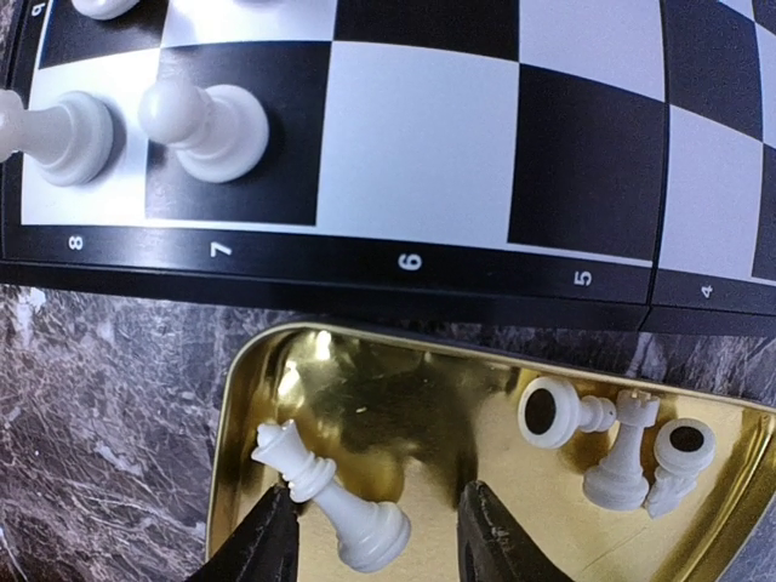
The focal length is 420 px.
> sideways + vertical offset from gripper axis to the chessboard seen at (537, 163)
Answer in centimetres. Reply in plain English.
The in-plane displacement from the gripper axis to the chessboard seen at (537, 163) amounts to 2.7 centimetres to the right and 7.9 centimetres up.
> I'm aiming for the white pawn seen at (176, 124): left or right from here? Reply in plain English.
Measured against the claw, the white pawn seen at (176, 124) lies left.
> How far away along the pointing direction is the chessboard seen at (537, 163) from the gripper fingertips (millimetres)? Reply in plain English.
Depth-wise, along the approach, the chessboard seen at (537, 163) lies in front of the fingers by 5 millimetres.
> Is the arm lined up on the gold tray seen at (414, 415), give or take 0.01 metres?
No
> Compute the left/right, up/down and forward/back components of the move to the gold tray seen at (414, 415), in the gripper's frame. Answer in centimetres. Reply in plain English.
In the end effector's own frame, reaching the gold tray seen at (414, 415) takes a move of 0.8 centimetres to the right, 2.5 centimetres up and 0.6 centimetres forward.
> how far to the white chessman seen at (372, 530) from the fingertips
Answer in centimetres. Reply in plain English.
The straight-line distance between the gripper tips and the white chessman seen at (372, 530) is 1.4 centimetres.
